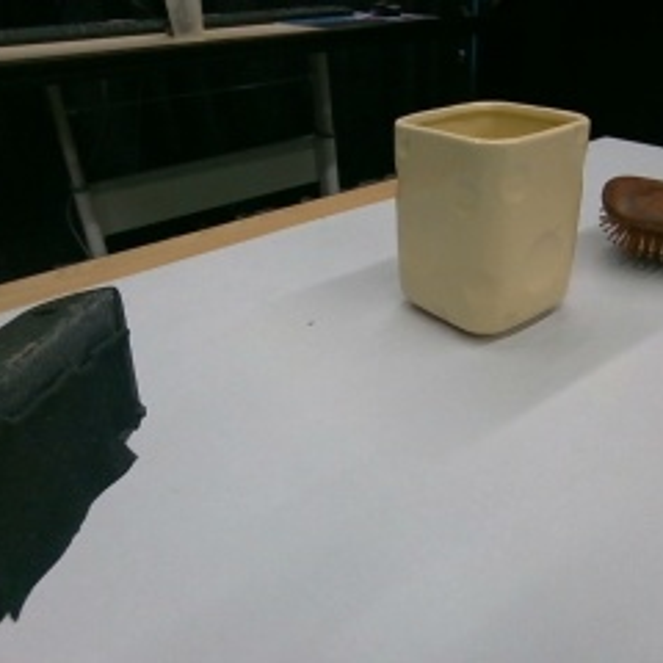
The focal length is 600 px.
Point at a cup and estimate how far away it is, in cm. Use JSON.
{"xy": [490, 156], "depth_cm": 27.8}
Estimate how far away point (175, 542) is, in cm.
22.3
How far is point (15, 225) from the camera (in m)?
1.602
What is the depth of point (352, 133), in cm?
250.7
